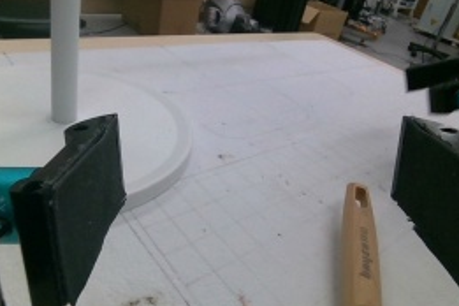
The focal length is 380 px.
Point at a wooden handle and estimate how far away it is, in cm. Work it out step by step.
Position in the image: (363, 285)
Opposite edges: (344, 257), (377, 256)
Size in the image = √((377 − 344)² + (257 − 256)²) = 33 px
Actual size ≈ 2.0 cm
Distance from the camera = focal length × actual size / size in the image = 380 × 2.0 / 33 = 23.0 cm
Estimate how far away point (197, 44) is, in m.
0.576
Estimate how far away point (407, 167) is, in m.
0.098
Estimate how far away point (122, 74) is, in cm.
42.8
